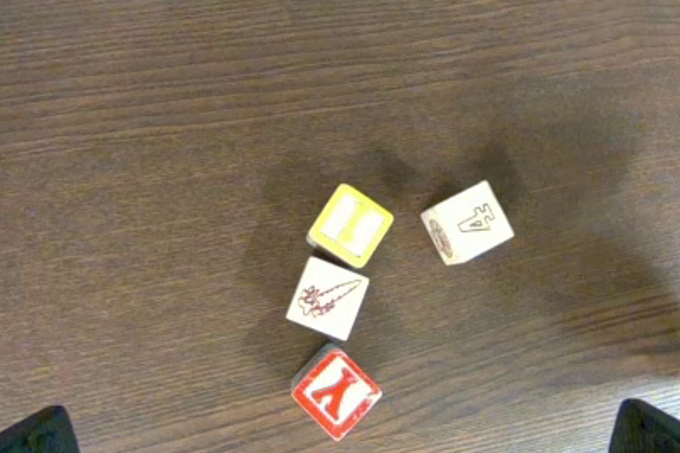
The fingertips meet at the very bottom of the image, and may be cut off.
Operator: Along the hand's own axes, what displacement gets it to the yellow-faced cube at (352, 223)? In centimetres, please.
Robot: 0.2 to the right / 3.2 down / 16.0 forward
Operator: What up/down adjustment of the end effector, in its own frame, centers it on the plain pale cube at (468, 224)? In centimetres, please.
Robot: 3.5 down
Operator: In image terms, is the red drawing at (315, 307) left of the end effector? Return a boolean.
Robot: True
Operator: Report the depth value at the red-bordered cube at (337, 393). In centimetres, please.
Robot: 24.5
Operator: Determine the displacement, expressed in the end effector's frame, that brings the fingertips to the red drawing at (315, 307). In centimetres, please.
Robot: 1.5 to the left / 6.4 down / 13.8 forward
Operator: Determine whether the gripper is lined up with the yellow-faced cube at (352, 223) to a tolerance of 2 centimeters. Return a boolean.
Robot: False
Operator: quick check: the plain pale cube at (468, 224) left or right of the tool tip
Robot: right
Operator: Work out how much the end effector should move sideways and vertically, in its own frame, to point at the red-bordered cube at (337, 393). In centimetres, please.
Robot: 0.5 to the left / 9.7 down
